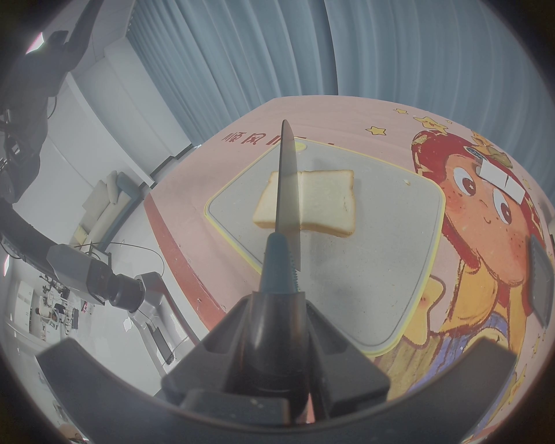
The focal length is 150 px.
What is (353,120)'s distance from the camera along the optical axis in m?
0.25

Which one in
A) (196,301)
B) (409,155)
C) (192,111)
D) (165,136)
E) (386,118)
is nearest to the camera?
(196,301)

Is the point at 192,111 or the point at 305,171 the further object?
the point at 192,111

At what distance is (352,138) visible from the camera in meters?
0.21

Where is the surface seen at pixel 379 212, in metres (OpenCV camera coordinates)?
(0.100, -0.010, 0.130)

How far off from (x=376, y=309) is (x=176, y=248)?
0.23 m

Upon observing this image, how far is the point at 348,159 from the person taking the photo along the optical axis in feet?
0.60

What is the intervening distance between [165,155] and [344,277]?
3.83 metres

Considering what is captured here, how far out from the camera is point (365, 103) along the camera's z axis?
0.29m

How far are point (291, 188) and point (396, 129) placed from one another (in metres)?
0.27

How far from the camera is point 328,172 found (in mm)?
161

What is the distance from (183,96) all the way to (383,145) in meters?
2.66

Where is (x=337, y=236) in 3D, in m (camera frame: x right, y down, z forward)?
(0.053, 0.014, 0.129)

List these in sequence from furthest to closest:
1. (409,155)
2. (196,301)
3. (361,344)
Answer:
(409,155)
(196,301)
(361,344)

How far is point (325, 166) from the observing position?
18.4 cm

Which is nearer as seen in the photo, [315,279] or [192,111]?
[315,279]

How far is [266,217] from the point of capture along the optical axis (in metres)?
0.15

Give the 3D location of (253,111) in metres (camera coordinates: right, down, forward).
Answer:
(-0.084, -0.381, 0.443)

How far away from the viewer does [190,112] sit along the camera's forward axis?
1.82 metres

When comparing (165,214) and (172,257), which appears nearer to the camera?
(172,257)

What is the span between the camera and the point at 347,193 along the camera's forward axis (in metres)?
0.14

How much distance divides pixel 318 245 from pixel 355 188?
0.08 m

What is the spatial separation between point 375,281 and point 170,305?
0.40 m
